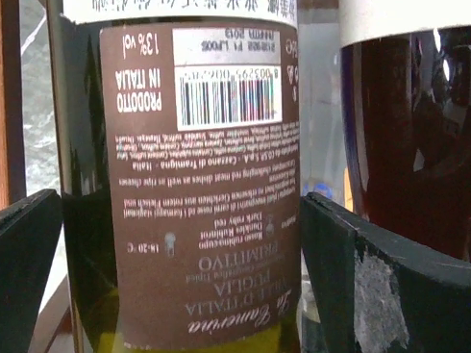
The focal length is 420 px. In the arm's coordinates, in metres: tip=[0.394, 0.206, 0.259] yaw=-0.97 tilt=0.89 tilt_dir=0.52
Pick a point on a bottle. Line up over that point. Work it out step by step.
Bottle: at (171, 10)
Going straight down, the gripper lands at: (178, 199)
Gap right in the image ~ -0.005 m
Gap up in the image ~ 0.048 m
Image right, in the arm's axes = (cos(yaw), sin(yaw)) = (cos(-0.97), sin(-0.97)) = (0.565, -0.825)
Image up, in the arm's axes = (-sin(yaw), cos(yaw)) = (0.825, 0.565)
Move = gap right * image right + gap up * image up = -0.005 * (0.565, -0.825) + 0.048 * (0.825, 0.565) = (0.037, 0.031) m
Target = tip + move = (0.394, 0.206) + (0.037, 0.031) = (0.431, 0.237) m
Length of the move = sqrt(0.037**2 + 0.031**2) = 0.048 m
Already lined up (within 0.02 m)? 0.048 >= 0.02, so no
